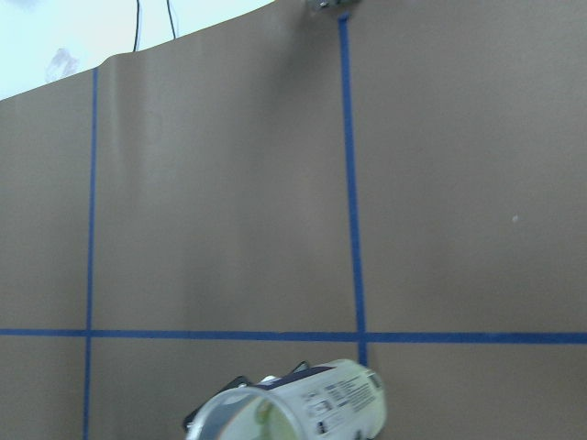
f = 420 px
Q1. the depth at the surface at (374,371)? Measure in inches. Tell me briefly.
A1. The camera is separated from the surface at (374,371) by 17.1 in.

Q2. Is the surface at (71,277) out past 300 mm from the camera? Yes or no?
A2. yes

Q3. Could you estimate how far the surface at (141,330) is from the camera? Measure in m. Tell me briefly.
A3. The distance between the lens and the surface at (141,330) is 0.567 m.

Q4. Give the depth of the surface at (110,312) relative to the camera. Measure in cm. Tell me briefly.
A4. In camera coordinates, the surface at (110,312) has a depth of 59.4 cm.

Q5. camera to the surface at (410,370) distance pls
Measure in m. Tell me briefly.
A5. The surface at (410,370) has a depth from the camera of 0.419 m.

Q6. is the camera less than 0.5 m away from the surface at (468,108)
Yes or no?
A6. yes

